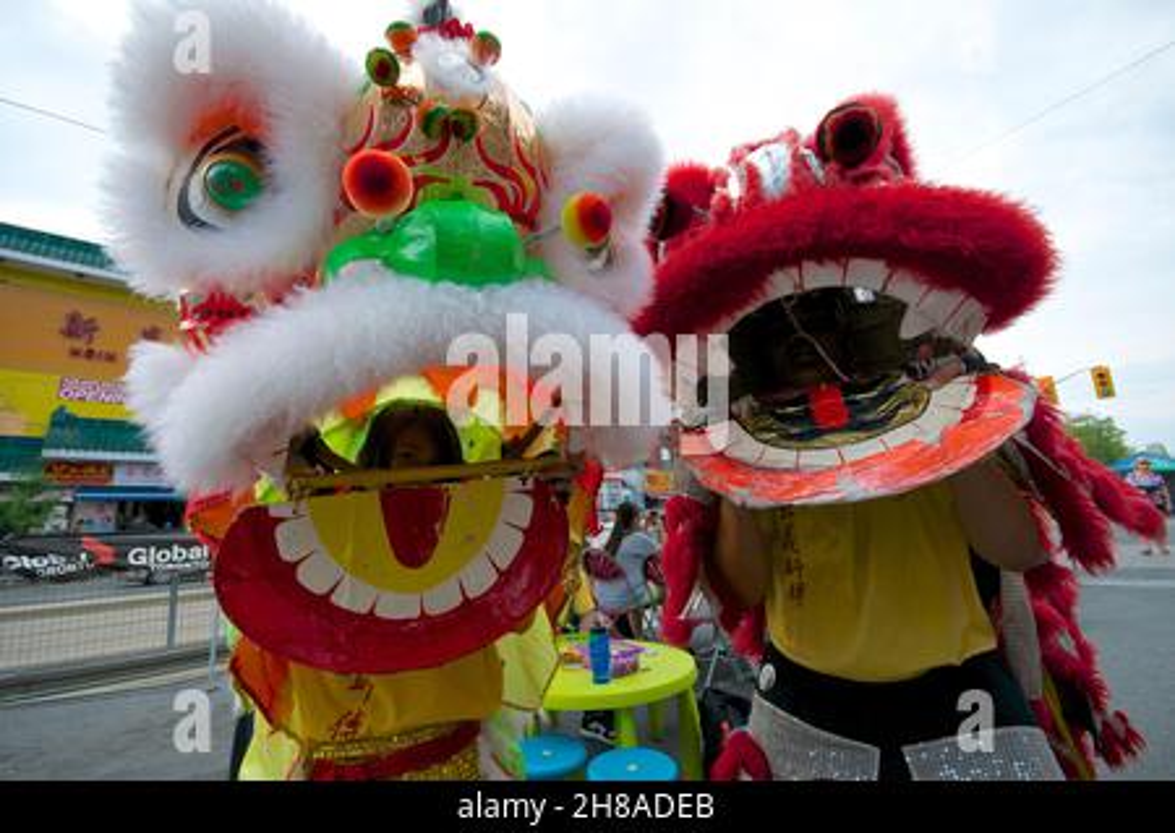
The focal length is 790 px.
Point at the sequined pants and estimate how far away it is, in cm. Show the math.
Position in the image: (896, 727)
Opposite edges: (750, 716), (1045, 737)
Size in the image = √((1045 - 750)² + (737 - 716)²) = 296 px
Actual size ≈ 43.0 cm
Distance = focal length · actual size / size in the image = 790 · 43.0 / 296 = 114.8 cm
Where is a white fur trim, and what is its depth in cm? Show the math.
Position in the image: (351, 364)
Opposite edges: (137, 400), (622, 322)
Size in the image = √((622 - 137)² + (400 - 322)²) = 491 px
Actual size ≈ 62.1 cm
Distance = focal length · actual size / size in the image = 790 · 62.1 / 491 = 99.9 cm
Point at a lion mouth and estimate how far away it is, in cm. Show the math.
Position in the image: (849, 387)
Opposite edges: (688, 426), (1030, 390)
Size in the image = √((1030 - 688)² + (426 - 390)²) = 344 px
Actual size ≈ 51.3 cm
Distance = focal length · actual size / size in the image = 790 · 51.3 / 344 = 117.8 cm
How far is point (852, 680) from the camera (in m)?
1.187
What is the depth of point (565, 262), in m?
1.272
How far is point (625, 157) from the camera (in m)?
1.314
